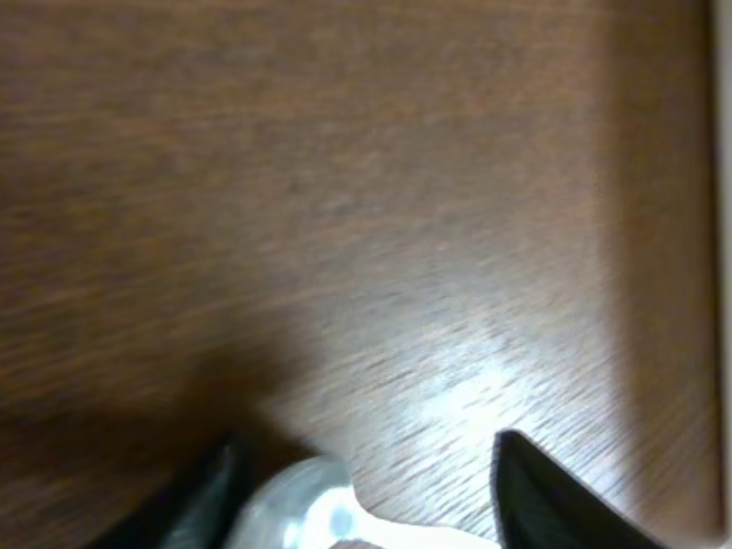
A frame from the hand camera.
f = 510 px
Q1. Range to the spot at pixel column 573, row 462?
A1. Around 6.0 in.

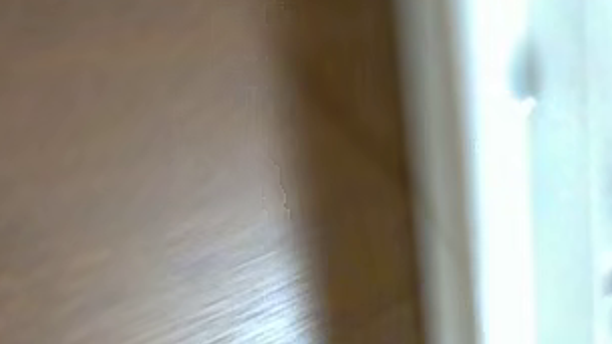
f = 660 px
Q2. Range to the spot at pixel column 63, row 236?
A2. Around 6.9 in.

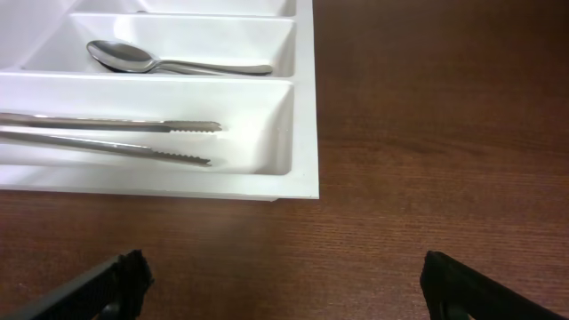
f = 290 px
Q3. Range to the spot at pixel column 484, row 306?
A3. Around 2.6 in.

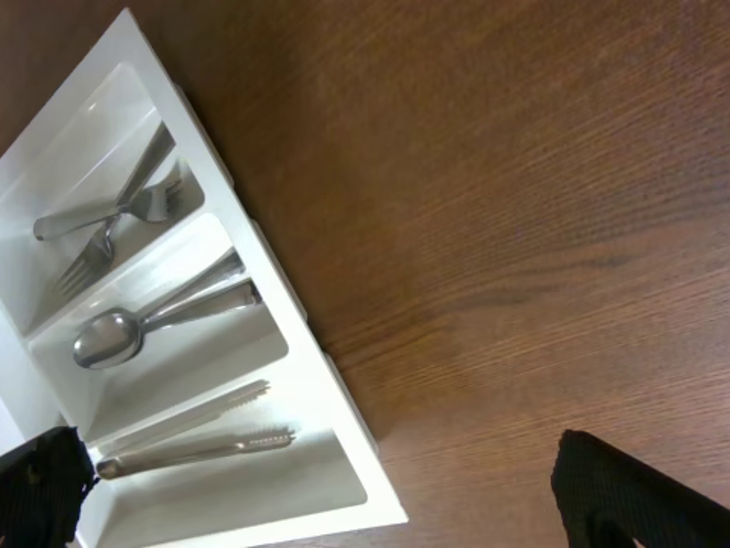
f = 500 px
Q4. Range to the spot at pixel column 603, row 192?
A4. Around 10.1 in.

